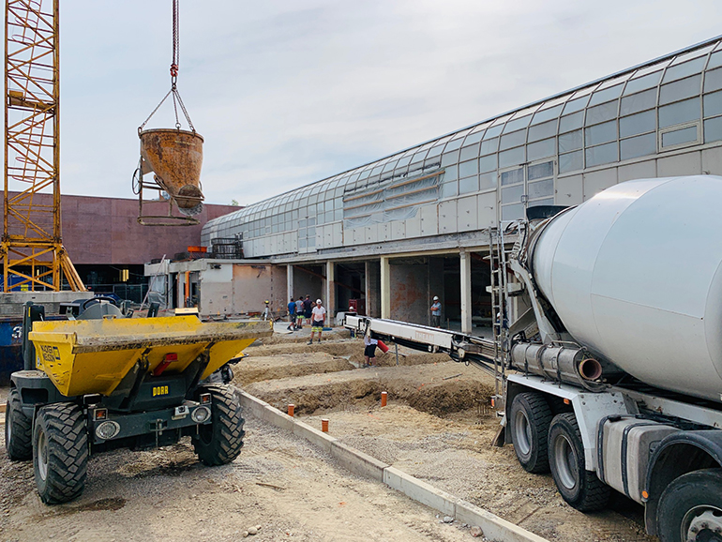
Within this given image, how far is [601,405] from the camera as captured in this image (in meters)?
5.38

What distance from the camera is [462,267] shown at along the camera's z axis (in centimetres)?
1931

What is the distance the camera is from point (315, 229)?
2912 centimetres

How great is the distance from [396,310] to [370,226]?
13.3 ft

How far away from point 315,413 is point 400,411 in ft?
5.75

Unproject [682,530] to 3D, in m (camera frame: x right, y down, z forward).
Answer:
(2.37, 1.92, 3.86)

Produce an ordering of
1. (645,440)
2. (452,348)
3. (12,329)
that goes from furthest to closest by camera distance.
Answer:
(12,329) > (452,348) > (645,440)

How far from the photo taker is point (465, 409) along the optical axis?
1102 cm

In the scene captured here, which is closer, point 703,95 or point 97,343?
point 97,343

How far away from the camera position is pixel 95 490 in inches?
249

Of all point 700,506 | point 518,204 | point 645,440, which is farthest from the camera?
point 518,204

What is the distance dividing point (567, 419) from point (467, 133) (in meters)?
16.0

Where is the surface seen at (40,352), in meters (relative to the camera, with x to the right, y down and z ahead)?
(-3.88, 0.98, 6.33)

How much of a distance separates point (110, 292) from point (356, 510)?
40616 millimetres

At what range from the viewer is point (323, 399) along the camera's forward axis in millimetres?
11383

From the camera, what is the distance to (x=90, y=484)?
6523 mm

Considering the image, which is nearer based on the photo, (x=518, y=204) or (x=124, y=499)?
(x=124, y=499)

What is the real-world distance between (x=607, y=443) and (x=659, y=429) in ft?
1.86

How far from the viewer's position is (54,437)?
5.66 metres

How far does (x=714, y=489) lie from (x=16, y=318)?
13.3 m

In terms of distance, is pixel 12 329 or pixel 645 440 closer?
pixel 645 440

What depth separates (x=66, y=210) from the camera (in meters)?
39.8

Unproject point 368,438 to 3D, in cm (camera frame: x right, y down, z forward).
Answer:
(13, 265, 827)
